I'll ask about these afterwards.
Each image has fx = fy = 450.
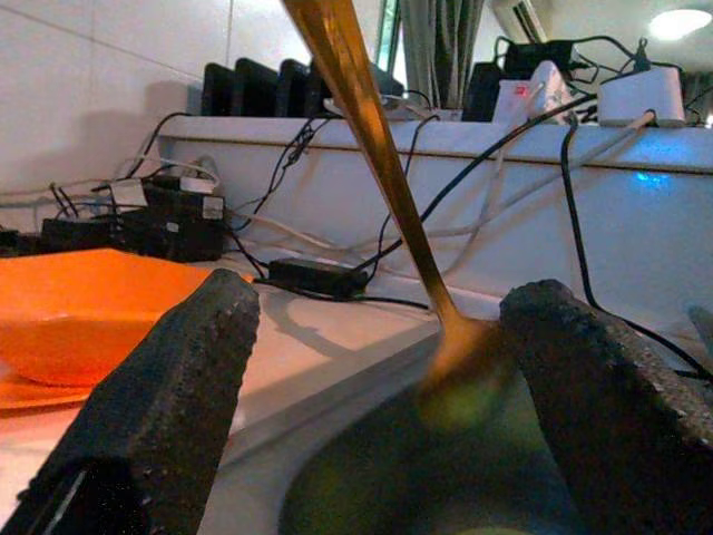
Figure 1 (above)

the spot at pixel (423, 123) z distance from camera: 0.537 metres
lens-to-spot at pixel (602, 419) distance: 0.070 metres
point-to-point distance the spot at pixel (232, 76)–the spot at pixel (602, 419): 0.869 metres
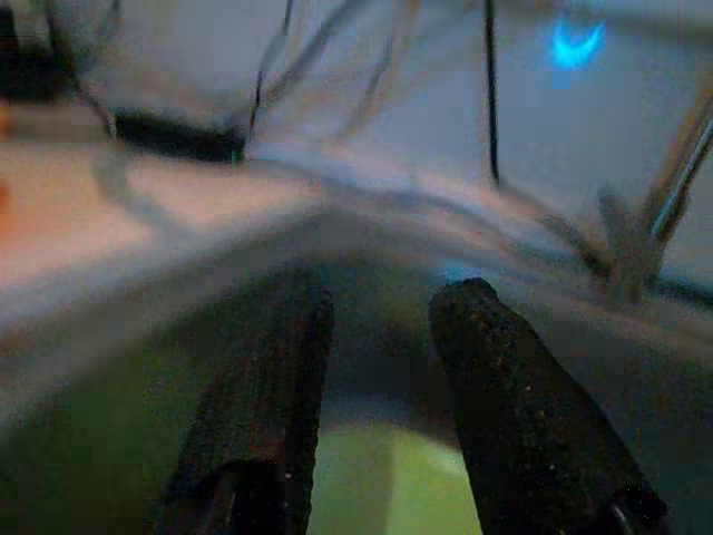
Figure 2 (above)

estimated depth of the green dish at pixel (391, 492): 0.283 metres
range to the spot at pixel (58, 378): 0.163 metres
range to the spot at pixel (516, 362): 0.070 metres
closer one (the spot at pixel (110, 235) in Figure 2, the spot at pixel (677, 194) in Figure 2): the spot at pixel (110, 235) in Figure 2
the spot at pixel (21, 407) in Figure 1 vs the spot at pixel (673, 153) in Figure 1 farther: the spot at pixel (673, 153) in Figure 1
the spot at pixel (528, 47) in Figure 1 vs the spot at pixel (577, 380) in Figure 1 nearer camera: the spot at pixel (577, 380) in Figure 1
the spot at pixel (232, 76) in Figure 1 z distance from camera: 0.810 metres
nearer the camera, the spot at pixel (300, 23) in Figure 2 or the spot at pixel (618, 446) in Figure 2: the spot at pixel (618, 446) in Figure 2
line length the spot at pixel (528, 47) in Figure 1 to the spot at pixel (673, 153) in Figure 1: 0.216 metres
